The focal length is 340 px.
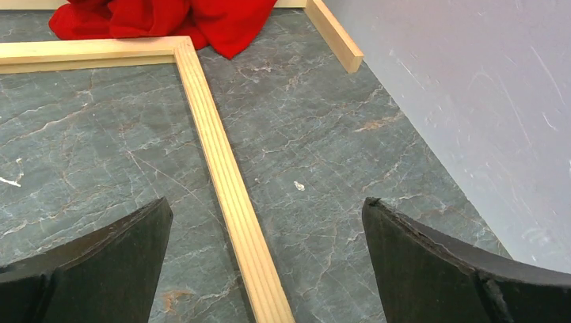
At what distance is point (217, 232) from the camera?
0.775 ft

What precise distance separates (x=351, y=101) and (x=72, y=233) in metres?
0.276

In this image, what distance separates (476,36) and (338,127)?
6.00 inches

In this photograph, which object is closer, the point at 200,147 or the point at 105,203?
the point at 105,203

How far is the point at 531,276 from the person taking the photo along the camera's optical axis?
6.8cm

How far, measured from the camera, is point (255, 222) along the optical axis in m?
0.231

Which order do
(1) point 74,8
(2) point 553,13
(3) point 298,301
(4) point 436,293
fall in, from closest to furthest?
(4) point 436,293
(3) point 298,301
(2) point 553,13
(1) point 74,8

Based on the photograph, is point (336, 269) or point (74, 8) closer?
point (336, 269)

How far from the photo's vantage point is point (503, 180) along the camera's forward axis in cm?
32.2

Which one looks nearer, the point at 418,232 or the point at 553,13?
the point at 418,232

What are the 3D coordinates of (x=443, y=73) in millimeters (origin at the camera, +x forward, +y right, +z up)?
(365, 164, 92)

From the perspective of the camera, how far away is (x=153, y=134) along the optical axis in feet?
0.910

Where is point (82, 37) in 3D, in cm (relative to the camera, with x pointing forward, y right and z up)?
(31.1, -19.0, 11.6)

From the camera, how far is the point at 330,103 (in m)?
0.351

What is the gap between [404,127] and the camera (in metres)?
0.354

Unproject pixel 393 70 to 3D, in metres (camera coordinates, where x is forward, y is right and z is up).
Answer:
(0.430, 0.132, 0.113)

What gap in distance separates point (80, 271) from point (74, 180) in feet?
0.627

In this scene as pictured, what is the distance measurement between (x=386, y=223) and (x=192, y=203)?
16.2 centimetres

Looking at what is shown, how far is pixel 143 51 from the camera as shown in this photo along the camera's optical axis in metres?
0.312

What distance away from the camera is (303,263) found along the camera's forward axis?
0.236 m

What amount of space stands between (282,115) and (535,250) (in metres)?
0.250

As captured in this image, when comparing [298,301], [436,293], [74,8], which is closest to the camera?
[436,293]

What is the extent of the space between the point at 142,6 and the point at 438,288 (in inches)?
13.05
